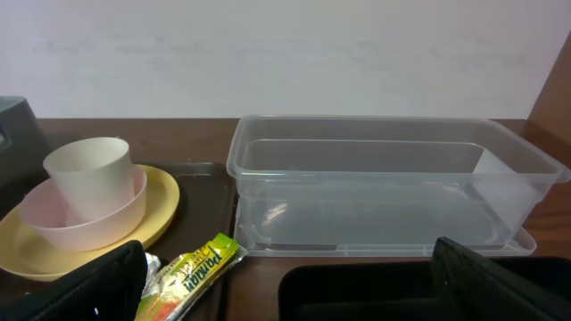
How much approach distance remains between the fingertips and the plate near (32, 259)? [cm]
14.2 cm
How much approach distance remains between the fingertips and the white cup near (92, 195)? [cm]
16.8 cm
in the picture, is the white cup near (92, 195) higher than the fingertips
Yes
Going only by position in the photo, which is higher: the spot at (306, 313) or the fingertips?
The fingertips
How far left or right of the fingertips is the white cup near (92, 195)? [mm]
Left by 188 mm
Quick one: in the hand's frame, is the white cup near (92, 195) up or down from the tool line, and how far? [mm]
Down by 78 mm
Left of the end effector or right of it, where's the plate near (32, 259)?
Left
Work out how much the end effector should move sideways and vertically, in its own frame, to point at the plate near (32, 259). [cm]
Left by 24.7 cm, down by 13.7 cm
